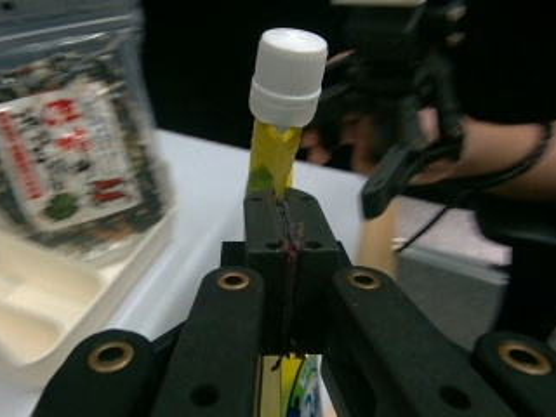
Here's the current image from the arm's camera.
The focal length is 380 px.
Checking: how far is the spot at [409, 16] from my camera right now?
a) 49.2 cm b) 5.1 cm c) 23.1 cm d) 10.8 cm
c
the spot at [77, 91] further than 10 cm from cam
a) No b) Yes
b
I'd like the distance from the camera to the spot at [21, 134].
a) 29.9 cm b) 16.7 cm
a
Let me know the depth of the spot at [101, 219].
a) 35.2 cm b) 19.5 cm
a
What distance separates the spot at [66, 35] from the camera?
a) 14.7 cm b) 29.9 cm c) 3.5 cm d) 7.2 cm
b
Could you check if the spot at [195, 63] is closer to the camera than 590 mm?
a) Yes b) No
b
